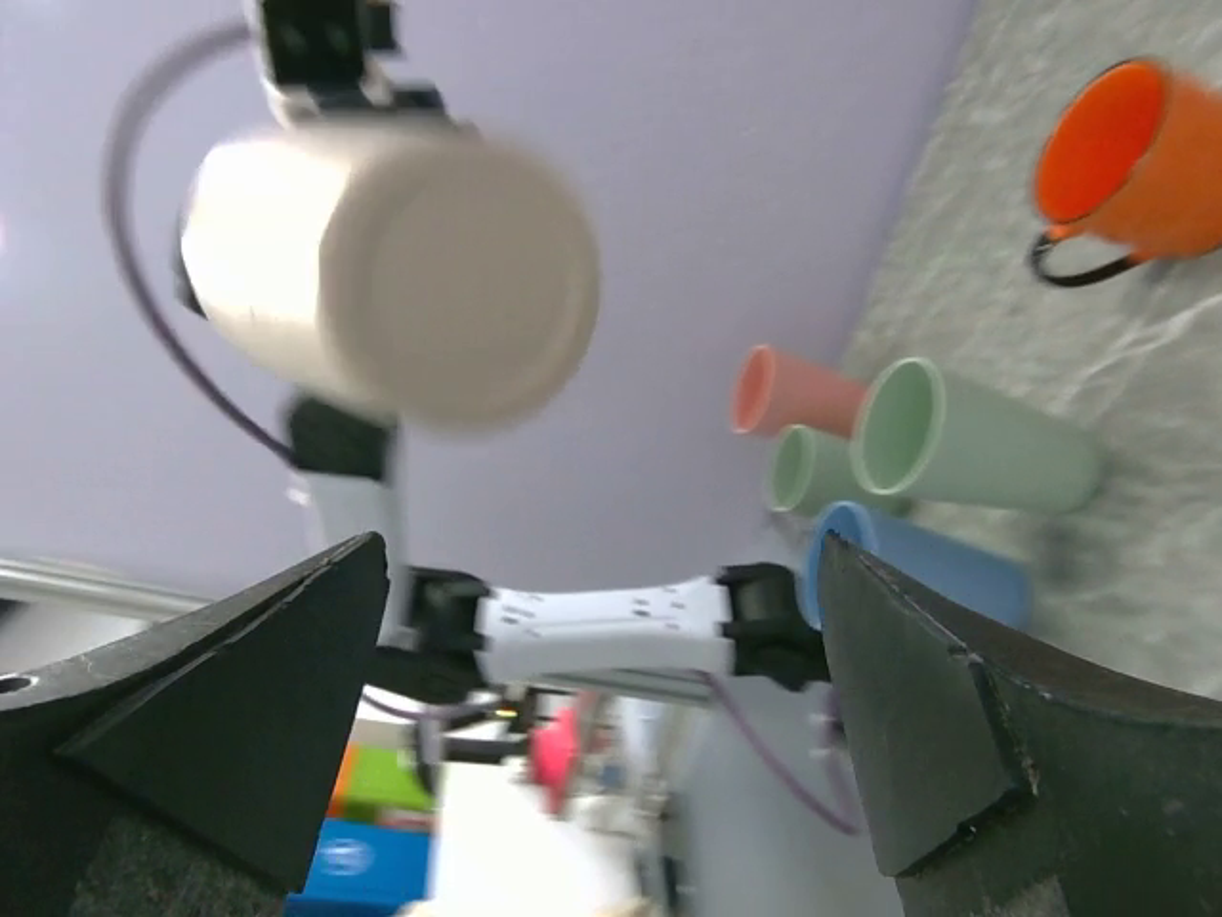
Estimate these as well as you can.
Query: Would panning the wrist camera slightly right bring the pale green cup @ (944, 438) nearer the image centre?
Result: Yes
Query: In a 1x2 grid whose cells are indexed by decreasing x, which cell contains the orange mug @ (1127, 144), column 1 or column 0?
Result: Column 0
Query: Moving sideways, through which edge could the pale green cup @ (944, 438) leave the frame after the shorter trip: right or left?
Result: Right
